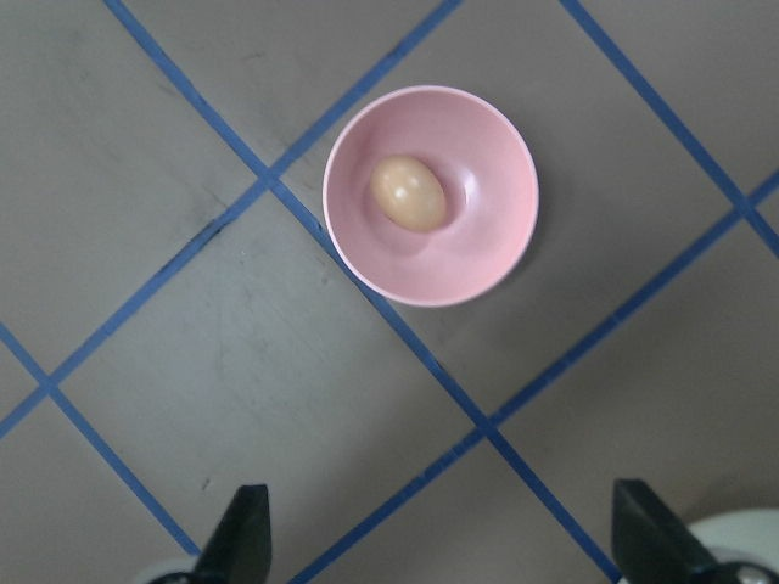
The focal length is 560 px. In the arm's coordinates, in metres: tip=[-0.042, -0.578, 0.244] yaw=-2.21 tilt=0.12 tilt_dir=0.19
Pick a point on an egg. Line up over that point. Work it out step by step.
Egg: at (407, 191)
Spot straight below the gripper: (441, 366)
Error right in the picture ≈ -0.021 m
Error up in the picture ≈ 0.121 m
Picture right, in the arm's axes = (cos(yaw), sin(yaw)) = (cos(-2.21), sin(-2.21)) = (-0.597, -0.803)
Picture up, in the arm's axes = (-sin(yaw), cos(yaw)) = (0.803, -0.597)
Move = error right × picture right + error up × picture up = -0.021 × (-0.597, -0.803) + 0.121 × (0.803, -0.597) = (0.110, -0.055) m
New position = tip + move = (-0.042, -0.578) + (0.110, -0.055) = (0.068, -0.633) m
Distance to move = √(0.110² + (-0.055)²) = 0.123 m
Lined up already (within 0.02 m)? 0.123 ≥ 0.02, so no
